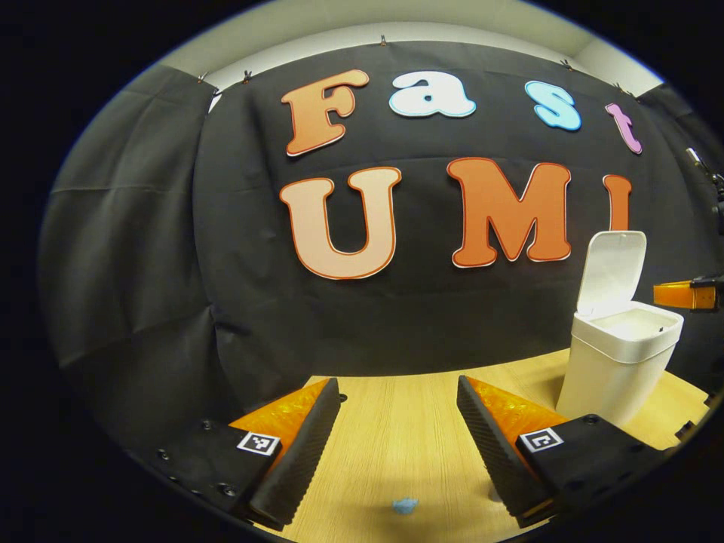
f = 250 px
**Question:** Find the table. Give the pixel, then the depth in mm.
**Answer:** (397, 446), 367 mm

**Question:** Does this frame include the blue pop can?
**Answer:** nope

